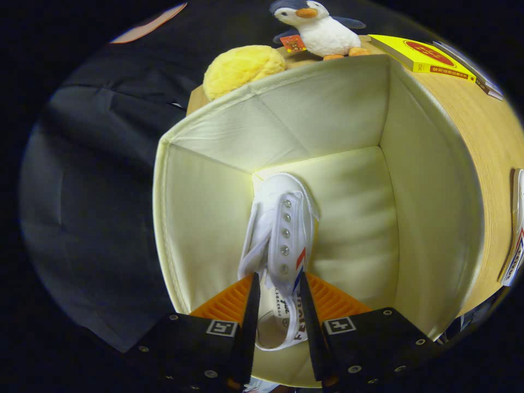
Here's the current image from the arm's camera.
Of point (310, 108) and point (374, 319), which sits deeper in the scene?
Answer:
Point (310, 108)
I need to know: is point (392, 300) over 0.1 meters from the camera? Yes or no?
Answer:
Yes
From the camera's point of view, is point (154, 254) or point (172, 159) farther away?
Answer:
Point (154, 254)
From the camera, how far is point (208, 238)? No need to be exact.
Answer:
0.16 meters
